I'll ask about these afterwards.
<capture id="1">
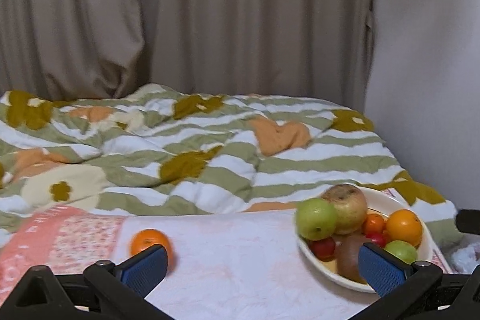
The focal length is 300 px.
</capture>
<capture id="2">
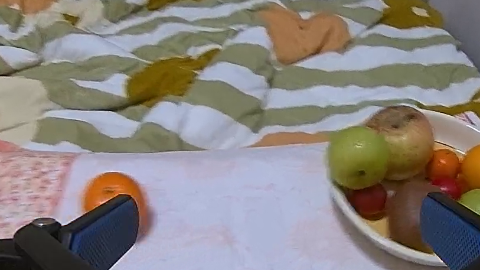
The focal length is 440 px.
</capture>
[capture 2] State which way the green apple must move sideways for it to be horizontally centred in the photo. left
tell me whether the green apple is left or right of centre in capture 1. right
